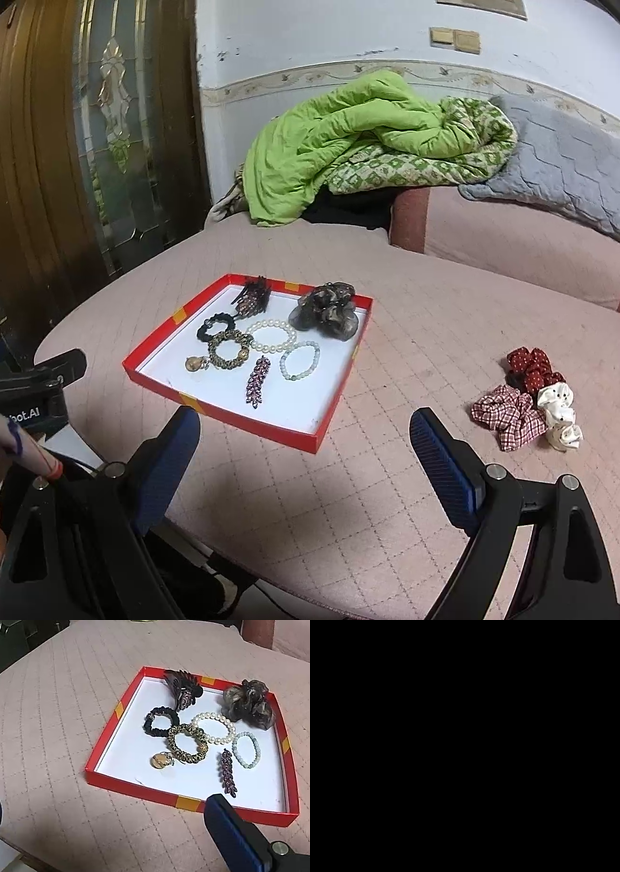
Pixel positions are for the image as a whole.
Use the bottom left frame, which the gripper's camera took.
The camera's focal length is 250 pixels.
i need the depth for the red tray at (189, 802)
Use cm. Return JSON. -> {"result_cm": 26.2}
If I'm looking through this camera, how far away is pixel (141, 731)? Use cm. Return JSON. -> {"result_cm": 35.6}
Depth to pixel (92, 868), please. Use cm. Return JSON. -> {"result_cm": 23.0}
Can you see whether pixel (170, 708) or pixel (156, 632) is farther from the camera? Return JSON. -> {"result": "pixel (156, 632)"}
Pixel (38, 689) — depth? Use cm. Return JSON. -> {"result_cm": 43.5}
